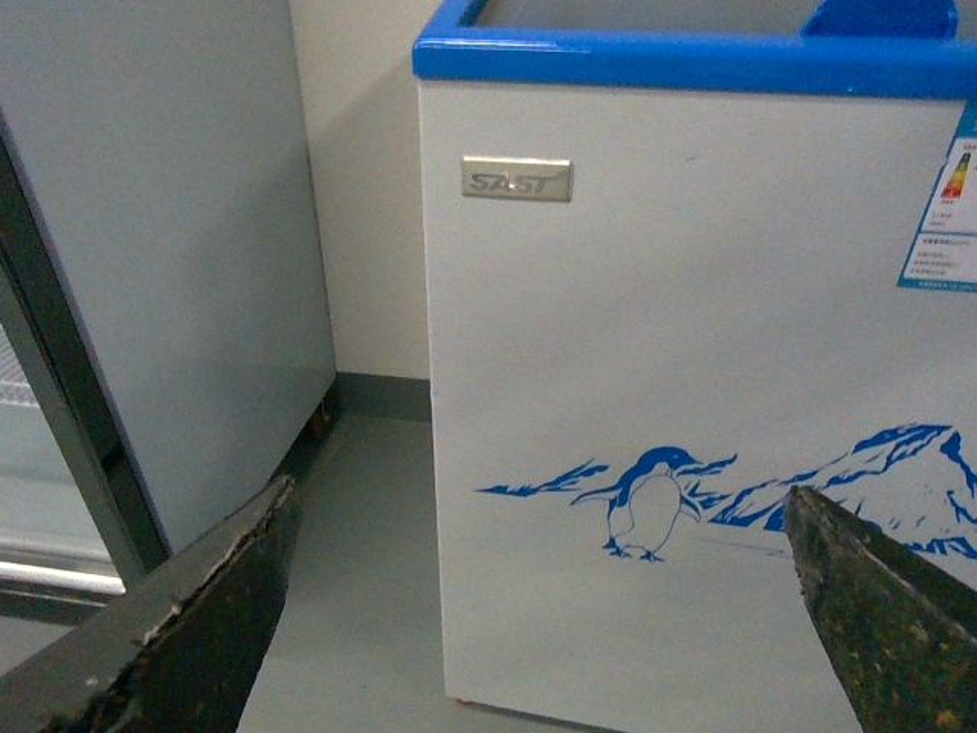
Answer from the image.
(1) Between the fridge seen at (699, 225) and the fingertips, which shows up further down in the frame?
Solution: the fingertips
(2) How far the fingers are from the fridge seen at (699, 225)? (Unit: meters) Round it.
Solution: about 0.32 m
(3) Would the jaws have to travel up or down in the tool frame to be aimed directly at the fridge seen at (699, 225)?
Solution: down
